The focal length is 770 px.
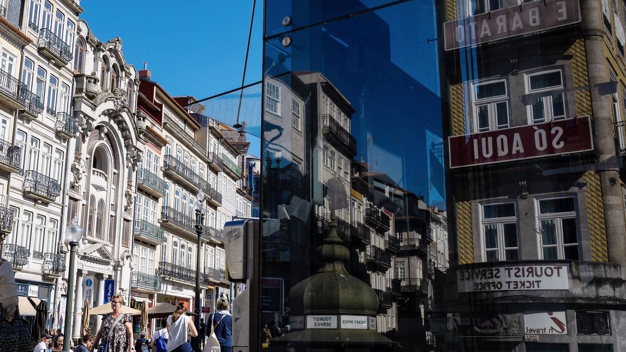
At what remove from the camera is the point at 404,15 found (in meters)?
4.27

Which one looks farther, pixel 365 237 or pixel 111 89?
pixel 111 89

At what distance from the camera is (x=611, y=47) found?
3.52m

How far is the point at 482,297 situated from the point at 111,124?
42.0 metres

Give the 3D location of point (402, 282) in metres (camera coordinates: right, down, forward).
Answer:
(0.44, 0.53, 3.93)

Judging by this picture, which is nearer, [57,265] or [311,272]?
[311,272]

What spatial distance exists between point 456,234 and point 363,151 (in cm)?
73

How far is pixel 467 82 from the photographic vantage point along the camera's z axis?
3.92 meters

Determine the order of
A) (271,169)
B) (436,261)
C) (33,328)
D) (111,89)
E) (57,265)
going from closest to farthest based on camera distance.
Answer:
(436,261), (271,169), (33,328), (57,265), (111,89)

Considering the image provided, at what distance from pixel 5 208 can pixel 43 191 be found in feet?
9.92

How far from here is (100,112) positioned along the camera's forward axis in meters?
42.2

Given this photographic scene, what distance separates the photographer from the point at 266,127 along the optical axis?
4.70 metres

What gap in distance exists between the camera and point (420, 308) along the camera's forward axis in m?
3.82

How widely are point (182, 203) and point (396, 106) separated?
53.9 metres

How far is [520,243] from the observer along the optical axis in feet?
11.4

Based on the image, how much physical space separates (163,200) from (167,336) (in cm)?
4048

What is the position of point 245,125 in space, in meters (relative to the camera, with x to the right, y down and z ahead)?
(-0.47, -0.35, 5.31)

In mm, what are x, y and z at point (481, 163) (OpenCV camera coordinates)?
(802, -61, 3753)

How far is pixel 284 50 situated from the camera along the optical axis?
469cm

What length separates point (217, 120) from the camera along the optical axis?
578 cm

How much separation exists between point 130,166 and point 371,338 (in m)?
44.0

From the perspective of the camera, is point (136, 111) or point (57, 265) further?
point (136, 111)

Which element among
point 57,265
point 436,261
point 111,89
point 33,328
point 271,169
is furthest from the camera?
point 111,89
